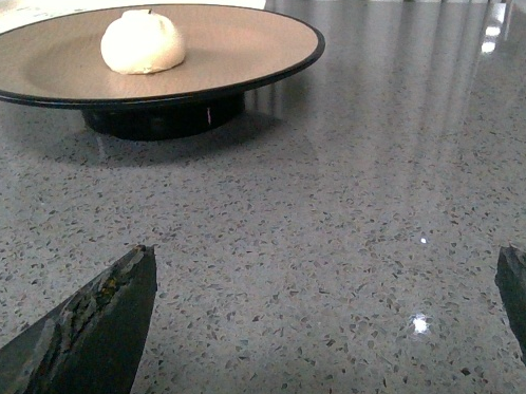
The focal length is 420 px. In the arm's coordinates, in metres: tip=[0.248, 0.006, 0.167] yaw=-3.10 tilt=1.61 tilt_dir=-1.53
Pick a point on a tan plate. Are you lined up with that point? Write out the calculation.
Tan plate: pixel (47, 63)
Where the gripper would land if it went straight down: (315, 381)
Gap right in the picture ≈ -0.169 m
Gap up in the picture ≈ 0.201 m
Picture right, in the arm's axes = (cos(yaw), sin(yaw)) = (cos(-3.10), sin(-3.10)) = (-0.999, -0.042)
Picture up, in the arm's axes = (-sin(yaw), cos(yaw)) = (0.042, -0.999)
Move = gap right × picture right + gap up × picture up = -0.169 × (-0.999, -0.042) + 0.201 × (0.042, -0.999) = (0.177, -0.194) m
Target = tip + move = (0.248, 0.006) + (0.177, -0.194) = (0.425, -0.188) m
Distance to move = √(0.177² + (-0.194)²) = 0.263 m
Lined up (within 0.02 m)? 0.263 ≥ 0.02, so no
